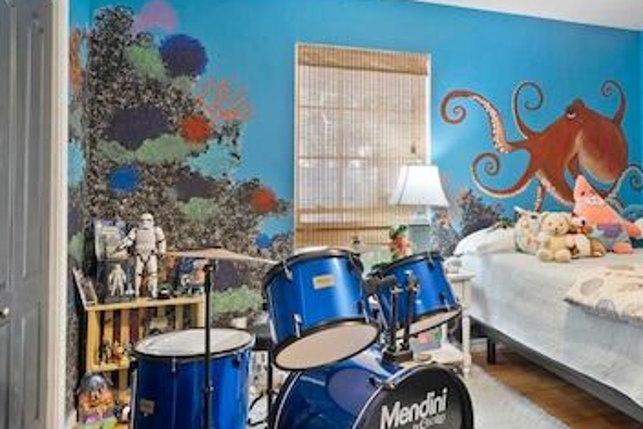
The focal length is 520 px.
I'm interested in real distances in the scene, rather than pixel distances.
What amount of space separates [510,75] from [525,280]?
5.63ft

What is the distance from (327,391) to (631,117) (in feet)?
12.1

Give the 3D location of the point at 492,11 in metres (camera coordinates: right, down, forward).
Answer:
(1.28, -1.53, 3.64)

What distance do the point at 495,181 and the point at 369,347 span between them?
230cm

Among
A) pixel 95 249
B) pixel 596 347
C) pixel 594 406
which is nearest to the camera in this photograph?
pixel 596 347

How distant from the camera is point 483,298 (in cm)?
324

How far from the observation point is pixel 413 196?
3204mm

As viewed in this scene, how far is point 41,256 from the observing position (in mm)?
2392

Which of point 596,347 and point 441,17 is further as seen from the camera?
point 441,17

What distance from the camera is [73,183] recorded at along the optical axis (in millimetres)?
2807

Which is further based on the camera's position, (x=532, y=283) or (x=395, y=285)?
(x=532, y=283)

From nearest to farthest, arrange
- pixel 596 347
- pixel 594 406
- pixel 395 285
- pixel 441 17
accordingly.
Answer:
pixel 395 285 → pixel 596 347 → pixel 594 406 → pixel 441 17

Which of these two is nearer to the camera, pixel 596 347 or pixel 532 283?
pixel 596 347

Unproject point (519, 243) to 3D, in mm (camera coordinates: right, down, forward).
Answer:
(1303, 193, 3211)

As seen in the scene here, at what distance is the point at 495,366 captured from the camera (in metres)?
3.25

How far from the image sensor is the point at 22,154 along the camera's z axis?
214 cm

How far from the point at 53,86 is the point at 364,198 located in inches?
71.9

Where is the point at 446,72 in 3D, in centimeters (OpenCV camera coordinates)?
(91, -103, 359)

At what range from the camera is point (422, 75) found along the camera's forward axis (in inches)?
140

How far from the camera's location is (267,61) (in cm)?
337

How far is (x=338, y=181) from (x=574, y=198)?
1.76 metres

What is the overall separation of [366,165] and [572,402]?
1.93m

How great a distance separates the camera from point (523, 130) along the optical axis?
3.73 metres
